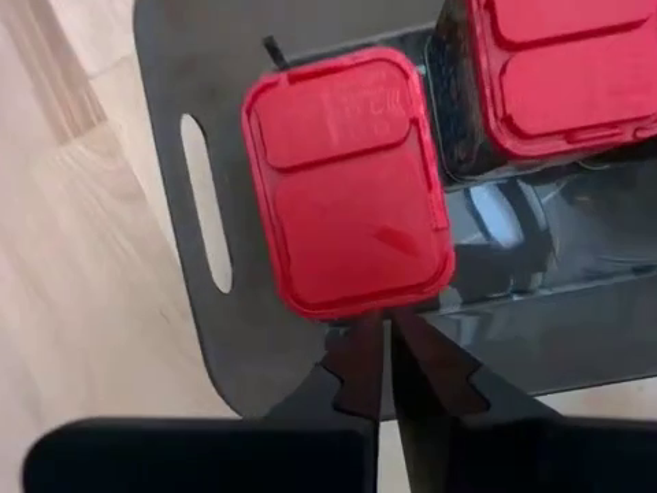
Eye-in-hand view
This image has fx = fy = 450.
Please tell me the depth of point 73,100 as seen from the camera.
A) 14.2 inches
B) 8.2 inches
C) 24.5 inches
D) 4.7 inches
B
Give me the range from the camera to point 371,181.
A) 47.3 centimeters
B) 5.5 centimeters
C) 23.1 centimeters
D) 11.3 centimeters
D
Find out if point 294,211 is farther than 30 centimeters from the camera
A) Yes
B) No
B
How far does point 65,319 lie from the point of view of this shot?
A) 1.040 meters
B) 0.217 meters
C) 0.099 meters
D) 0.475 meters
B
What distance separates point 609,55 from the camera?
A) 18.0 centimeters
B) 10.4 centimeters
B
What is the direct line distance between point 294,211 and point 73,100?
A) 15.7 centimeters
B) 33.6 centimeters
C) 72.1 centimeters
A
